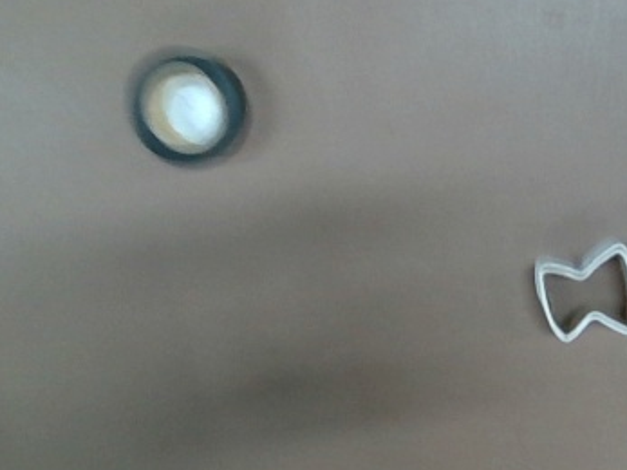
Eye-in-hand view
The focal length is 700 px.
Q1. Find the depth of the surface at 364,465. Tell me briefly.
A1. Roughly 388 mm from the viewpoint.

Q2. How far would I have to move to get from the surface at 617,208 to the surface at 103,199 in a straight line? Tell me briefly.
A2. Best guess: 263 mm.

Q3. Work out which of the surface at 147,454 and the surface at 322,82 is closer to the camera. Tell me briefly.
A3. The surface at 322,82 is the nearer one.

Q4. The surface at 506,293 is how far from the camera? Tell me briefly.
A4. Around 353 mm.

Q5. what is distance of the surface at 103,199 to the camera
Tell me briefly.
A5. It's about 383 mm away.

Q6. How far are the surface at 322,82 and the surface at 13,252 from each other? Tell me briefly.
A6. Around 189 mm.

